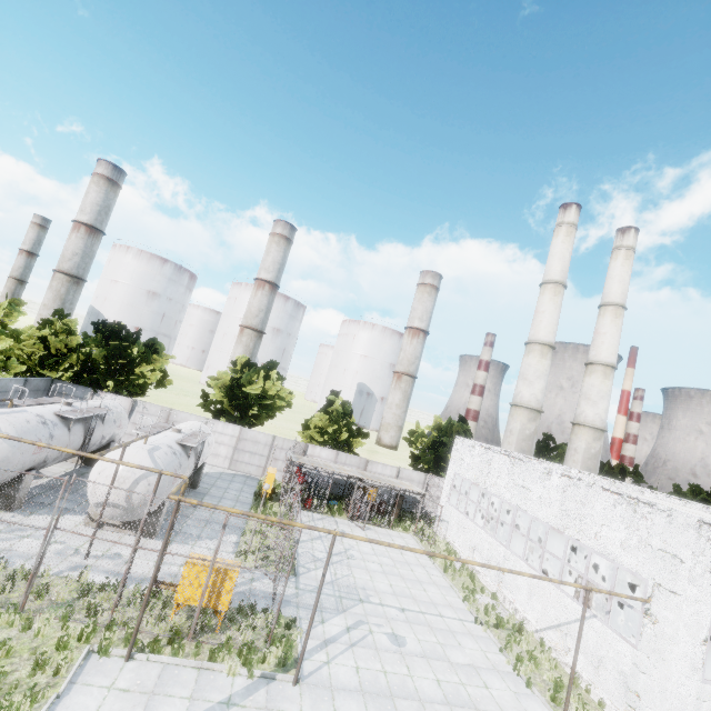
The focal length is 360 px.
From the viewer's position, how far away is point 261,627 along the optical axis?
12.7 metres

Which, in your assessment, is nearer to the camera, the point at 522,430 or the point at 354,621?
the point at 354,621

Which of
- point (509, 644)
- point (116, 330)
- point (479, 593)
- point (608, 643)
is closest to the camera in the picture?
point (608, 643)

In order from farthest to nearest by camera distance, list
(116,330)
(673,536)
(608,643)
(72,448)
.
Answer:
(116,330)
(72,448)
(608,643)
(673,536)

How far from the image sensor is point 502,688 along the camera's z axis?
42.9 ft

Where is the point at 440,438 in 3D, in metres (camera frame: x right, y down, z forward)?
(9.03, 8.80, 37.78)

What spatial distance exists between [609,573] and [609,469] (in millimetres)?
26960

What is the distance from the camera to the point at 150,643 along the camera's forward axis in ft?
34.5

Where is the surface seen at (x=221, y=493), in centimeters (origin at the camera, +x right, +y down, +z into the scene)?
(-918, 948, 2438)

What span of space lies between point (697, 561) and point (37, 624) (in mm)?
20975

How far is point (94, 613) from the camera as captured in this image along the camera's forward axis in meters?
11.1

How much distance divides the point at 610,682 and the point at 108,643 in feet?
57.3

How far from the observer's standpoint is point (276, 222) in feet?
259

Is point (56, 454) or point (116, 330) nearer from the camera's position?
point (56, 454)

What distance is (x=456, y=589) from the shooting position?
1970cm

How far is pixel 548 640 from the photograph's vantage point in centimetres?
1645

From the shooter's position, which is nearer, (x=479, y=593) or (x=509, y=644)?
(x=509, y=644)

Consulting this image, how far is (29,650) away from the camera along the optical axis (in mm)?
9430

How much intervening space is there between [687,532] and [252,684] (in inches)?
597

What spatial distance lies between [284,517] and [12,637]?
1400cm

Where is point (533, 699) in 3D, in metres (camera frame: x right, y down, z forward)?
(6.45, 12.44, 12.86)

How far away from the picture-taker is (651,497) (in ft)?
109

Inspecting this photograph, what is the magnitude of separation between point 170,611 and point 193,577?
71.7 inches
